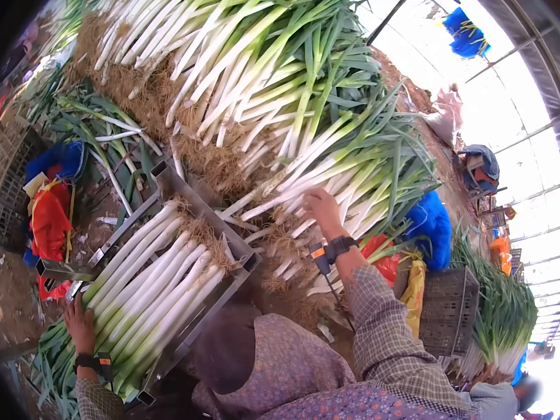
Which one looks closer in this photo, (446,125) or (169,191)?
(169,191)

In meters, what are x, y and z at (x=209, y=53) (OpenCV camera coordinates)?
(-0.185, -0.398, 0.419)

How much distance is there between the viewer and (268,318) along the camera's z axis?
1.134ft

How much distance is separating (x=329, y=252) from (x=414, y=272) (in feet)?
2.522

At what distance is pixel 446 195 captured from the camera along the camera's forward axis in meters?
1.402

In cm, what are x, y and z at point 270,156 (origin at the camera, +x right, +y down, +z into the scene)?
(-3.0, -16.8, 66.3)

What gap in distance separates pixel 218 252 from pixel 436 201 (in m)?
1.194

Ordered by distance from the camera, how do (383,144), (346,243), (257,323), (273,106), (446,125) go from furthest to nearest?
(446,125), (383,144), (273,106), (346,243), (257,323)

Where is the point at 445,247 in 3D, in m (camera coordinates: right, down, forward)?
(0.937, 0.199, 0.944)

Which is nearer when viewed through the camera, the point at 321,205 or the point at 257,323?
the point at 257,323

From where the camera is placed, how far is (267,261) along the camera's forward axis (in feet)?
2.271

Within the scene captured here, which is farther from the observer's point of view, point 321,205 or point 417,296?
point 417,296

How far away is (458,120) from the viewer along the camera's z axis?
141.1cm

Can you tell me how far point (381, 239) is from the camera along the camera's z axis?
90.0 cm

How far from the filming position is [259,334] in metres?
0.282

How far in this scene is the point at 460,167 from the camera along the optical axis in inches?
67.97

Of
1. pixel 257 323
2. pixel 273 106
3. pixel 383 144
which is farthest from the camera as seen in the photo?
pixel 383 144

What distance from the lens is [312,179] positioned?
25.88 inches

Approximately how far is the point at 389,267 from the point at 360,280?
0.649 meters

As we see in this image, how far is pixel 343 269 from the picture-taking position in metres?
0.400

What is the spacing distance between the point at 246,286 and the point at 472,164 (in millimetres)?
2141

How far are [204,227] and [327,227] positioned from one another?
279mm

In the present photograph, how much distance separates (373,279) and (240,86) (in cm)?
54.5
